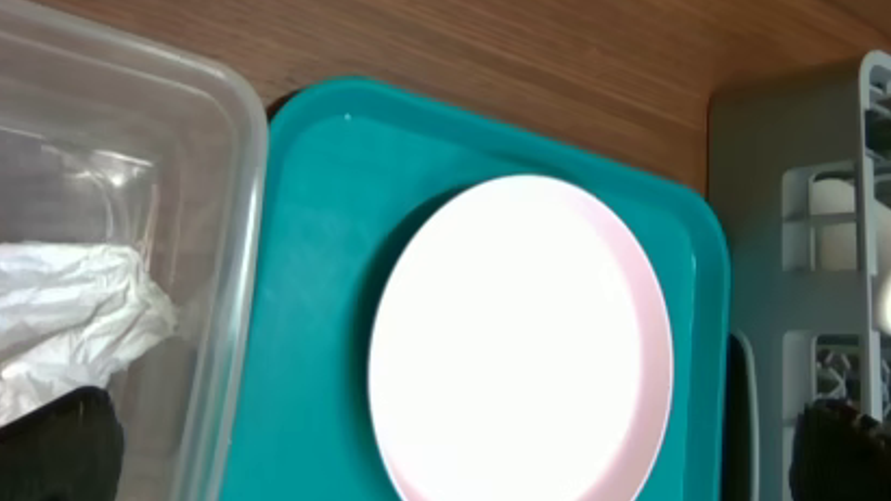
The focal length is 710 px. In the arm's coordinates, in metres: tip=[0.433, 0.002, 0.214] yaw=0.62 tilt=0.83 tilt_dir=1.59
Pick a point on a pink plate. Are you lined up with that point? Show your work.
Pink plate: at (523, 348)
Where the gripper would land if lowered vertically: (225, 370)
Offset right in the picture: about 0.178 m
Offset up in the picture: about 0.001 m
Picture right, in the arm's axes = (cos(yaw), sin(yaw)) = (cos(0.62), sin(0.62)) = (0.814, 0.581)
Picture up, in the arm's axes = (-sin(yaw), cos(yaw)) = (-0.581, 0.814)
Move = offset right * picture right + offset up * picture up = 0.178 * (0.814, 0.581) + 0.001 * (-0.581, 0.814) = (0.144, 0.104) m
Target = tip + move = (0.433, 0.002) + (0.144, 0.104) = (0.577, 0.106) m
Distance to move = sqrt(0.144^2 + 0.104^2) = 0.178 m
Lined up (within 0.02 m)? 0.178 >= 0.02, so no
